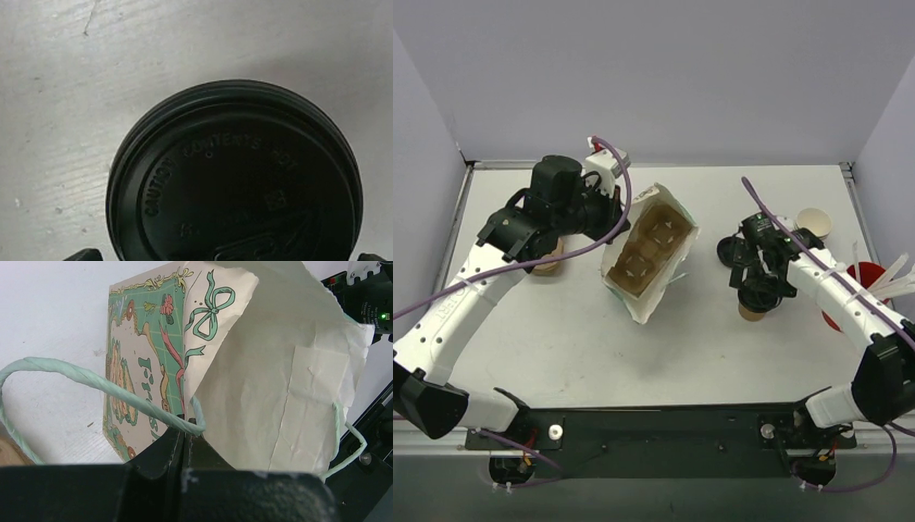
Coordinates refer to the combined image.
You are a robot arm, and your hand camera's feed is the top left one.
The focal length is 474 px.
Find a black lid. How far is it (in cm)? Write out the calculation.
Position in the image: (235, 198)
Edges: (105, 206), (362, 206)
Size in the image = 362 - 105 = 257 px
Real size ≈ 8.5 cm
Depth = focal length * real size / size in the image = 474 * 8.5 / 257 = 15.7 cm
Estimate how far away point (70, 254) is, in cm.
26.9
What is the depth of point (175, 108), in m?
0.147
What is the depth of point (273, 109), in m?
0.145
